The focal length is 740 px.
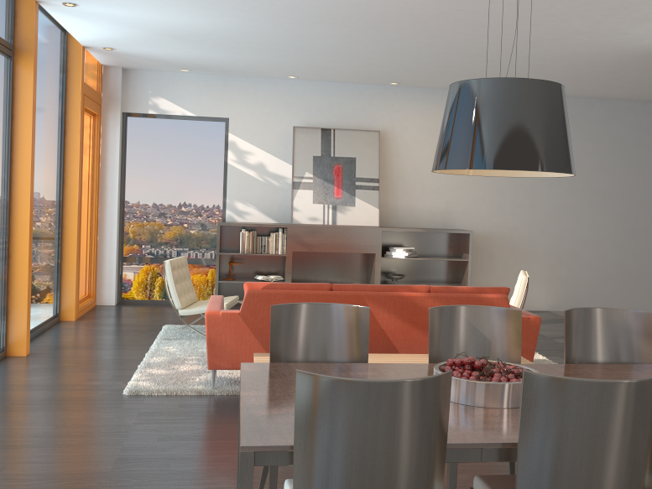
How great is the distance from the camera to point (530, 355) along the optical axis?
19.2ft

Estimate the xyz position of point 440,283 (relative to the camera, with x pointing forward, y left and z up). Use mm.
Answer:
(10317, -1590, -537)

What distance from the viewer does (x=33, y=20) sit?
6.60m

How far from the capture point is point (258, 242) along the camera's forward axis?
9.78 meters

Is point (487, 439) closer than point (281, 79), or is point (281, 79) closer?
point (487, 439)

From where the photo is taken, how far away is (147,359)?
261 inches

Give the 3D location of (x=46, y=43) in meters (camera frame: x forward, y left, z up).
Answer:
(7.75, 2.88, 2.08)

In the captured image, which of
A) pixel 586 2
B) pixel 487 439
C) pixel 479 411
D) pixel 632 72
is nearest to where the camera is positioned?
pixel 487 439

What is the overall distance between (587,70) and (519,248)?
9.84 ft

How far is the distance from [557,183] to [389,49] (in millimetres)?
4083

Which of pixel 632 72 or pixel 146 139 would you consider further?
pixel 146 139

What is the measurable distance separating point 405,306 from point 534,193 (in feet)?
19.0

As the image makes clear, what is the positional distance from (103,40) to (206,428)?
5.09m

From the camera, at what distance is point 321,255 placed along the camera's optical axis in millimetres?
9757

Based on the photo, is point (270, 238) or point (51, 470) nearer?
point (51, 470)

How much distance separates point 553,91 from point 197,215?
7978 millimetres

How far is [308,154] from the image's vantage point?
10127 millimetres

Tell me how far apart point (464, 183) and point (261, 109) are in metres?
3.06

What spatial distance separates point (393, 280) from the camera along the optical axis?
10056mm

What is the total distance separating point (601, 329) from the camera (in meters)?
3.83

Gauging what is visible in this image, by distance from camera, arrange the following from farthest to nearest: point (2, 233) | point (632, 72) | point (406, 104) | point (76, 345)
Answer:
point (406, 104)
point (632, 72)
point (76, 345)
point (2, 233)

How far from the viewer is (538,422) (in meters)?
2.25

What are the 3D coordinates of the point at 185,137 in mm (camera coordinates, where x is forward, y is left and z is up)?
(10204, 1907, 1467)
